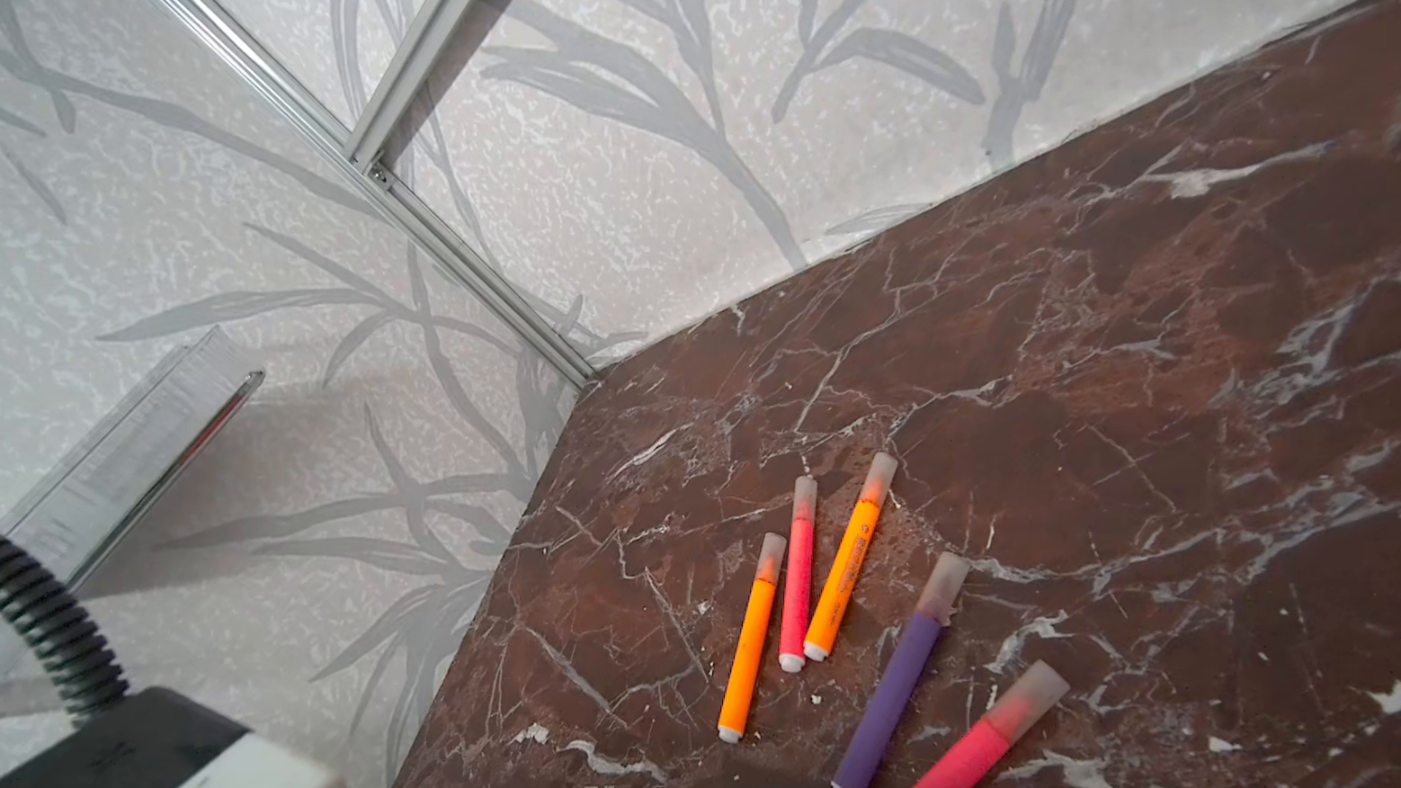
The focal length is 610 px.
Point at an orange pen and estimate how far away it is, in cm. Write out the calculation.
Location: (754, 631)
Opposite edges: (727, 741), (779, 534)
Size in the image = sqrt((779 - 727)^2 + (741 - 534)^2) = 213 px
Physical size: about 13.4 cm
Distance = focal length * physical size / size in the image = 610 * 13.4 / 213 = 38.4 cm
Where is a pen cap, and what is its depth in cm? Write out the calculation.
Location: (1036, 691)
Opposite edges: (997, 732), (1055, 672)
Size in the image = sqrt((1055 - 997)^2 + (732 - 672)^2) = 83 px
Physical size: about 3.5 cm
Distance = focal length * physical size / size in the image = 610 * 3.5 / 83 = 25.7 cm
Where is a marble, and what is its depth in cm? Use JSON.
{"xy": [1180, 357], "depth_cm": 31.1}
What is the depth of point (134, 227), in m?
0.616
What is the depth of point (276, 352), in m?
0.685
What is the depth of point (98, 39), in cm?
61.6
